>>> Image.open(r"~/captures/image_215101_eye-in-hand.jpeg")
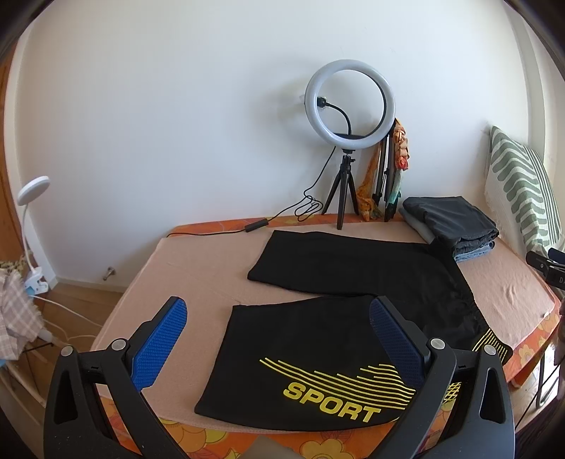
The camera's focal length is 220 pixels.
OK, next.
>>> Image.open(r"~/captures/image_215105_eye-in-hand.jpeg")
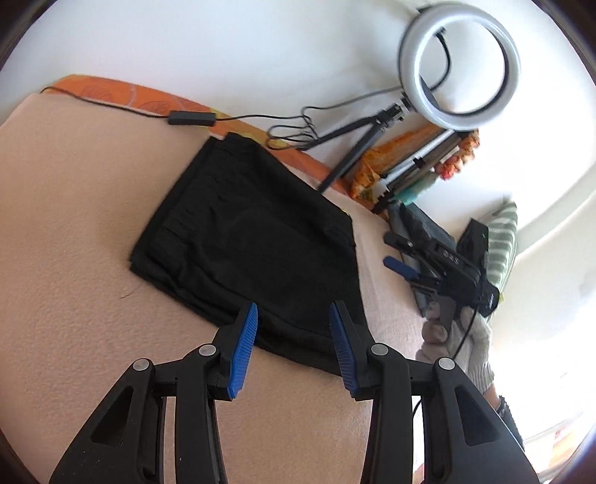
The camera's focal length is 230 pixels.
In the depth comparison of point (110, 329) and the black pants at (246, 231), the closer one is point (110, 329).
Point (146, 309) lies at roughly 5.5 inches from the camera.
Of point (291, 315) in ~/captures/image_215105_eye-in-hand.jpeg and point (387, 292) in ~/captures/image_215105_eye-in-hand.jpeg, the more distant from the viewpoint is point (387, 292) in ~/captures/image_215105_eye-in-hand.jpeg.
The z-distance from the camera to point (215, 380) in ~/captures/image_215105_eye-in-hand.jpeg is 2.5 inches.
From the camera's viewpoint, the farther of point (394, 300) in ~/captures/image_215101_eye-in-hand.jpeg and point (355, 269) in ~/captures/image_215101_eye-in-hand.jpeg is point (355, 269) in ~/captures/image_215101_eye-in-hand.jpeg.
